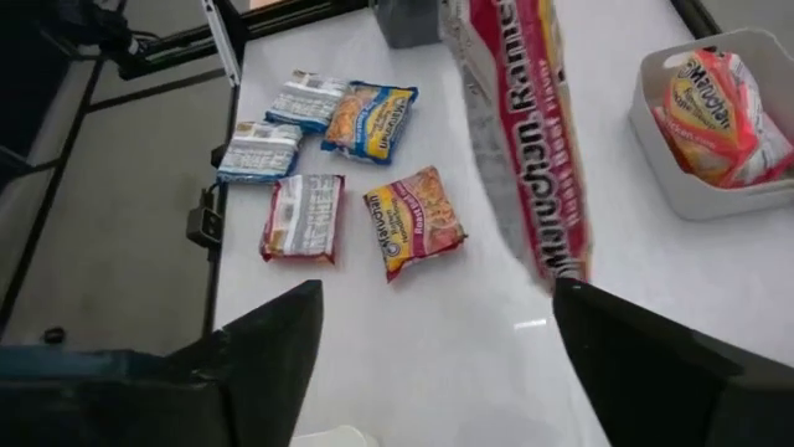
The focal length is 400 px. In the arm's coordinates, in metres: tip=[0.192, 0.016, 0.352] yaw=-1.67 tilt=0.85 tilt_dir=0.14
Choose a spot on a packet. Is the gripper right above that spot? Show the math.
Packet: at (521, 137)
Spot straight below the gripper: (494, 390)
Gap right in the picture ~ 0.028 m
Gap up in the picture ~ 0.046 m
Picture right, in the arm's axes = (cos(yaw), sin(yaw)) = (cos(-1.67), sin(-1.67)) = (-0.099, -0.995)
Picture up, in the arm's axes = (-sin(yaw), cos(yaw)) = (0.995, -0.099)
Move = gap right * picture right + gap up * picture up = 0.028 * (-0.099, -0.995) + 0.046 * (0.995, -0.099) = (0.043, -0.032) m
Goal = tip + move = (0.192, 0.016) + (0.043, -0.032) = (0.235, -0.016) m
Distance to move = sqrt(0.043**2 + (-0.032)**2) = 0.054 m
Lined up (within 0.02 m)? 0.054 >= 0.02, so no
